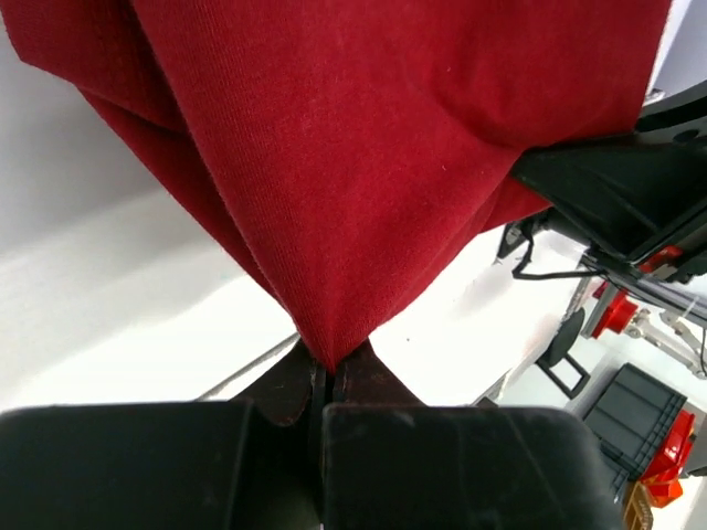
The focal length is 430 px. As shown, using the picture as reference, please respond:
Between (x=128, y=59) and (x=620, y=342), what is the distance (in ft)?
10.341

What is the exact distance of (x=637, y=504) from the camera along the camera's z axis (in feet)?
7.055

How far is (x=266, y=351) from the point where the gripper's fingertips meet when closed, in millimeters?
143

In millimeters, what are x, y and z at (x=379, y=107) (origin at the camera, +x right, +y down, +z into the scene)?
(8, -60, 158)

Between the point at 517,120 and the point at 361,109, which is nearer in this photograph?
the point at 361,109

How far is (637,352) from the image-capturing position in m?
2.638

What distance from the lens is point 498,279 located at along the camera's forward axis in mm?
528

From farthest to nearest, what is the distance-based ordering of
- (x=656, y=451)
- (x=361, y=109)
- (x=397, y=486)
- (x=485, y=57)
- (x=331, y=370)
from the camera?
(x=656, y=451)
(x=485, y=57)
(x=361, y=109)
(x=331, y=370)
(x=397, y=486)

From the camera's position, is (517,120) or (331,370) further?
(517,120)

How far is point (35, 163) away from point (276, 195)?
0.085 meters

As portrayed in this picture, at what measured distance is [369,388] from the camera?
8.3 cm

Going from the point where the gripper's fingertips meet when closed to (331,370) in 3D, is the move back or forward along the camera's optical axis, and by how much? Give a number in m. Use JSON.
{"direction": "back", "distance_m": 0.056}

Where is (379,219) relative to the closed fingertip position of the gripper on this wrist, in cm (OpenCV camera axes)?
(1.4, -3.4, -0.1)

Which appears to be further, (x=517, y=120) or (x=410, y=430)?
(x=517, y=120)

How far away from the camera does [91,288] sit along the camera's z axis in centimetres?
17.3

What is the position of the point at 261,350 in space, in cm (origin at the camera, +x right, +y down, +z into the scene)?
(-6.0, 5.0, 27.2)

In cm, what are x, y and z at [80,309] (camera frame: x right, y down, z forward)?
(-11.2, 1.6, 17.4)

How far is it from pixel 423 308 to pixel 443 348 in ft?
0.419

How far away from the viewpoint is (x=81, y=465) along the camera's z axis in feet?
0.101

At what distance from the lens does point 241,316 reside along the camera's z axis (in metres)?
0.244

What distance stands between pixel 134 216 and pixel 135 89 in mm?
64

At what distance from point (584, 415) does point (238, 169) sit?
9.031 ft

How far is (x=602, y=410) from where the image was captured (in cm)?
239.0

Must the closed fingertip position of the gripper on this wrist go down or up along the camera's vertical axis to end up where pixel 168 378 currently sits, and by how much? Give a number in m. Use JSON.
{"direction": "down", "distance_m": 0.041}

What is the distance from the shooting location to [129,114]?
0.422ft

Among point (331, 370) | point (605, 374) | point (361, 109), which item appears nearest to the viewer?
point (331, 370)

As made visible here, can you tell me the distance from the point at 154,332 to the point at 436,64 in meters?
0.176
